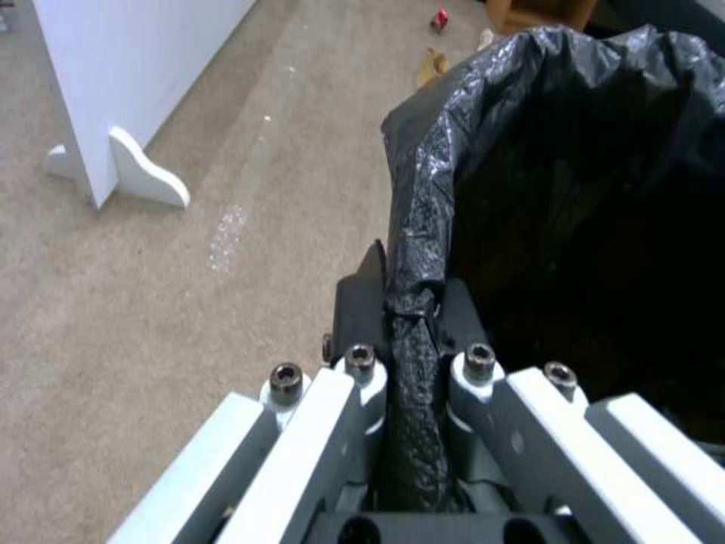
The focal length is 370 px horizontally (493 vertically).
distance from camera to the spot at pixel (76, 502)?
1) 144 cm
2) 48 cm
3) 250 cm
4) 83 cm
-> 2
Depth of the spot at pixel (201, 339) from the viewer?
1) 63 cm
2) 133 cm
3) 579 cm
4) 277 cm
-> 1
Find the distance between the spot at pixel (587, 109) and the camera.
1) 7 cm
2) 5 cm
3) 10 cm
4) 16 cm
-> 4
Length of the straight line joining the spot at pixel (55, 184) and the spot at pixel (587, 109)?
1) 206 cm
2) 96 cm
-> 2
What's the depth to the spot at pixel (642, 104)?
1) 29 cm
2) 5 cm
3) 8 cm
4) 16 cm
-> 4
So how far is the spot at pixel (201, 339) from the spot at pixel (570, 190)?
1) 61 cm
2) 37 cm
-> 1
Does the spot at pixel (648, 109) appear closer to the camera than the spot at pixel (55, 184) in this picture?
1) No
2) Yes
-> 2
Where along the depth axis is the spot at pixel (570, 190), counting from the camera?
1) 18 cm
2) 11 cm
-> 1
